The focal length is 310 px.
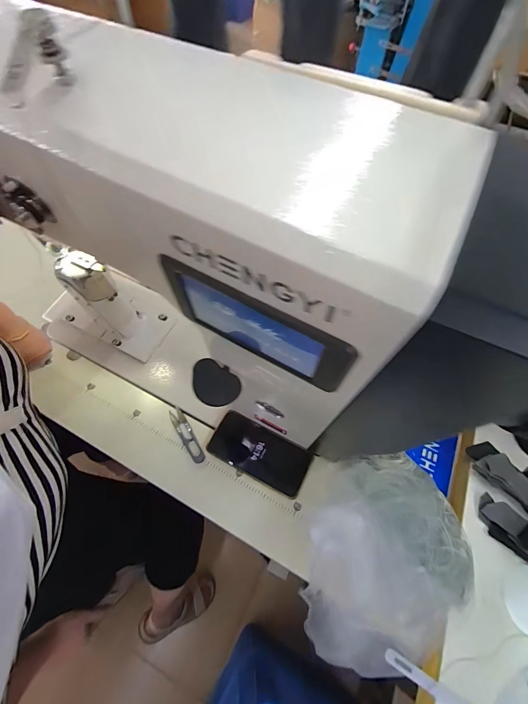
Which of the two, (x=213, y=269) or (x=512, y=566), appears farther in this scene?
(x=512, y=566)

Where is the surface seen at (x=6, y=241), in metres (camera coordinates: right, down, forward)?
(-0.626, -0.269, 0.758)

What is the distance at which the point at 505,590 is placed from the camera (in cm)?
39.3

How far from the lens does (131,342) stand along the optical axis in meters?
0.580

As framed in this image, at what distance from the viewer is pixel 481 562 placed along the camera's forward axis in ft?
1.321

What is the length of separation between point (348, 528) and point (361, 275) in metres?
0.340

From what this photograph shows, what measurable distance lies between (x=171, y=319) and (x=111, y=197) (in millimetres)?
422

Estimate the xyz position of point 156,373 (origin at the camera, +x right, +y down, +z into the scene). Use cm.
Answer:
(-19.3, 3.8, 56.0)

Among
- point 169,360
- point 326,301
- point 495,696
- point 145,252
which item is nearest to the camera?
point 326,301

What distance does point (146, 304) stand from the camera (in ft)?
1.955

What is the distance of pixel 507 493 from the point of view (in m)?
0.440

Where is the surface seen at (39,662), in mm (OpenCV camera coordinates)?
(-357, 495, 497)

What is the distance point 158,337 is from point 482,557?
59.3cm

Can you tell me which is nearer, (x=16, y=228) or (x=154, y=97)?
(x=154, y=97)

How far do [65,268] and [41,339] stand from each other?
0.174 meters

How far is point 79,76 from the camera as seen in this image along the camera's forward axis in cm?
18.3

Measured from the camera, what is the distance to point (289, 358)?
0.774ft

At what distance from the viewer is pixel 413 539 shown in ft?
1.247

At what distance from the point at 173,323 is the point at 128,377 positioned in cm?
12.5

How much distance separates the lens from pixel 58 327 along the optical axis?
592mm

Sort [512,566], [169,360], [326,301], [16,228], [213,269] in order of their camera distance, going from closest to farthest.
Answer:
[326,301]
[213,269]
[512,566]
[169,360]
[16,228]

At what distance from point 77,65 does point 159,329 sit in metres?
0.436

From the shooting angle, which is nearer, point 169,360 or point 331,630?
point 331,630
